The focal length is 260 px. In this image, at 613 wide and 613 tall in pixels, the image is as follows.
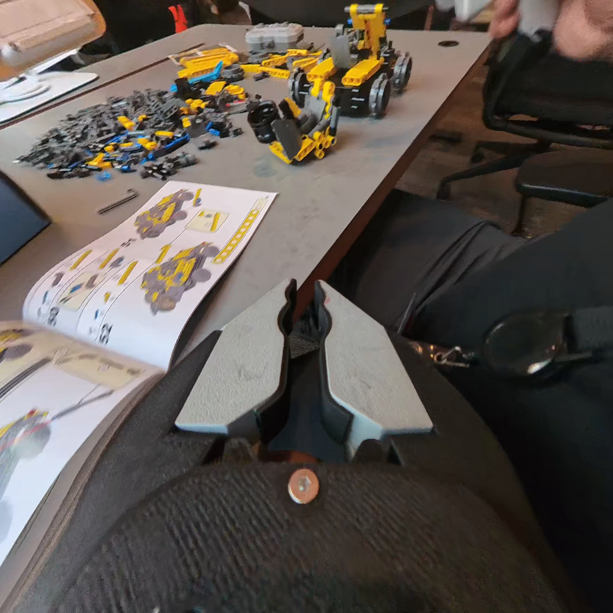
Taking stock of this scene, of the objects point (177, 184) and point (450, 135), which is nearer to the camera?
point (177, 184)

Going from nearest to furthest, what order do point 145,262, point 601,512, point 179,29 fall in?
point 601,512
point 145,262
point 179,29

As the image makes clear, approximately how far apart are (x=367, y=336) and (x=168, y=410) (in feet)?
0.21

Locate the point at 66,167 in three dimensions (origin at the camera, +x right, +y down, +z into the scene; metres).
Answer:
(-0.285, -0.165, 0.305)

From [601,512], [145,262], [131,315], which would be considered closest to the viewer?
[601,512]

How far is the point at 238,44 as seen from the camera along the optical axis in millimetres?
570

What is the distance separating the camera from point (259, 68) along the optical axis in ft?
1.46

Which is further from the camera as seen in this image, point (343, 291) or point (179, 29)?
point (179, 29)

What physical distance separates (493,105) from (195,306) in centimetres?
123.5

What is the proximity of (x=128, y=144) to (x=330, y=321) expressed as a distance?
38.9cm

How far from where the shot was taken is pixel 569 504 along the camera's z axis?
99mm

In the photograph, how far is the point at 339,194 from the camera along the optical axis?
241mm

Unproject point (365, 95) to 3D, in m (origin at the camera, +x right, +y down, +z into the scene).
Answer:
(0.070, -0.249, 0.304)

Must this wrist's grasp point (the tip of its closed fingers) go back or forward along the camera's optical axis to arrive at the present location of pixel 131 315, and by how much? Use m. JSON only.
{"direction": "forward", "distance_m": 0.019}

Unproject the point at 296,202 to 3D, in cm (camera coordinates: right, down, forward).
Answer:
(-0.9, -9.7, 23.9)

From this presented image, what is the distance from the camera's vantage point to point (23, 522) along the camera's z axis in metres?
0.10

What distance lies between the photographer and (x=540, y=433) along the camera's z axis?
0.365ft

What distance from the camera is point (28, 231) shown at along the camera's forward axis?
23.6 cm

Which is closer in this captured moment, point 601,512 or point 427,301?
point 601,512

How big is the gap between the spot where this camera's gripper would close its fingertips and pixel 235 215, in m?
0.13

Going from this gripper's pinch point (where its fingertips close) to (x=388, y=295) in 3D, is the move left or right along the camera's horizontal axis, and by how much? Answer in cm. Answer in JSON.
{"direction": "right", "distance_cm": 8.8}

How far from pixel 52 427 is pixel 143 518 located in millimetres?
120

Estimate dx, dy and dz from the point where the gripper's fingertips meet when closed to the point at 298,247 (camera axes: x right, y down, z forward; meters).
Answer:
(-0.006, -0.033, 0.055)

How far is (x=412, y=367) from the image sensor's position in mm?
80

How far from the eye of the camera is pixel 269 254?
0.20m

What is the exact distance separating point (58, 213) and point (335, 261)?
0.29 metres

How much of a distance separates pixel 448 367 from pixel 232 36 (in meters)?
0.86
